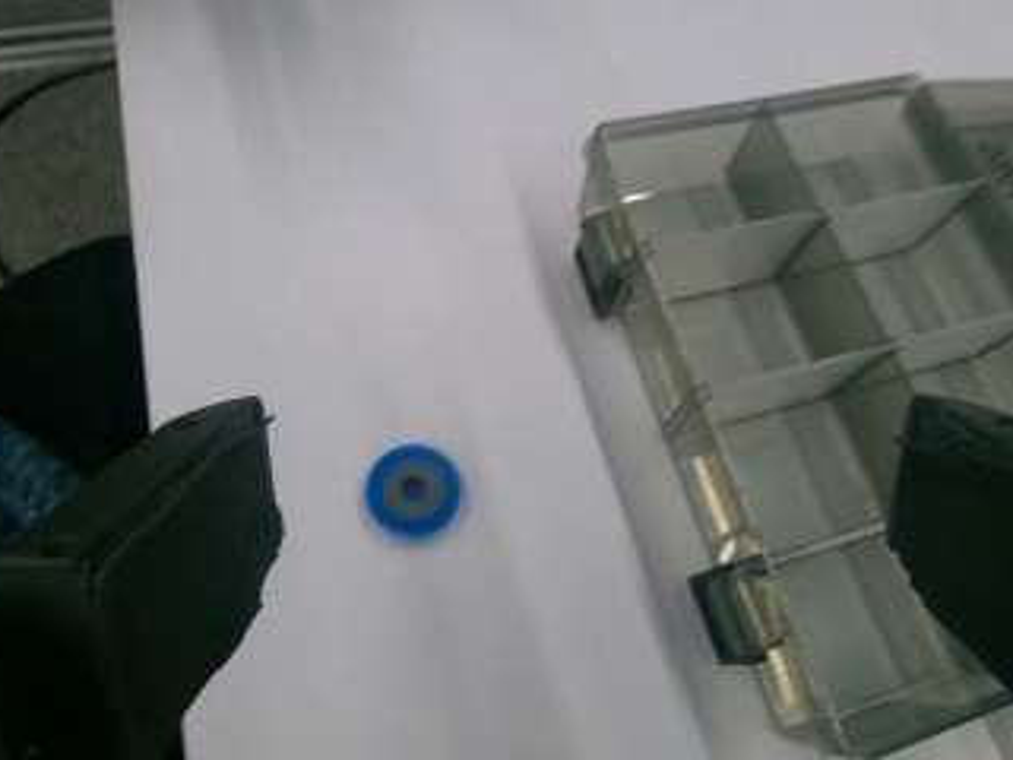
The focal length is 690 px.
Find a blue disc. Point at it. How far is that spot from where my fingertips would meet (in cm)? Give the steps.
Where the fingertips would meet: at (575, 420), depth ≈ 11.2 cm
Blue disc: at (413, 492), depth ≈ 21.2 cm
Ahead = object depth - fingertip depth = 21.2 - 11.2 = 10.0 cm
Right of the fingertips ≈ -4.2 cm
Down from the fingertips ≈ 2.8 cm
Straight-line distance = sqrt(ahead^2 + right^2 + down^2) = sqrt(10.0^2 + (-4.2)^2 + 2.8^2) = 11.2 cm
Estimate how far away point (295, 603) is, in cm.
20.1
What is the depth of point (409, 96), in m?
0.28
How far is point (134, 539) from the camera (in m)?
0.06
